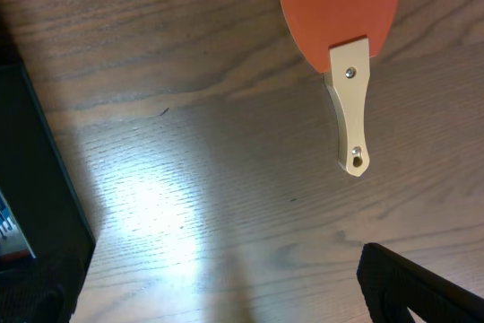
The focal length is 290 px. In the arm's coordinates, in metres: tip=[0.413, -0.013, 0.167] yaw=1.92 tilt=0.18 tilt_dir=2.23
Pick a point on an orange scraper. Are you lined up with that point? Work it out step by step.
Orange scraper: pixel (339, 28)
Spot straight below the gripper: (185, 126)
Error right in the picture ≈ 0.123 m
Error up in the picture ≈ 0.081 m
Picture right, in the arm's axes = (cos(yaw), sin(yaw)) = (cos(1.92), sin(1.92)) = (-0.342, 0.940)
Picture up, in the arm's axes = (-sin(yaw), cos(yaw)) = (-0.940, -0.342)
Move = error right × picture right + error up × picture up = 0.123 × (-0.342, 0.940) + 0.081 × (-0.940, -0.342) = (-0.118, 0.088) m
Goal = tip + move = (0.413, -0.013) + (-0.118, 0.088) = (0.295, 0.075) m
Distance to move = √((-0.118)² + 0.088²) = 0.147 m
Lined up (within 0.02 m)? 0.147 ≥ 0.02, so no
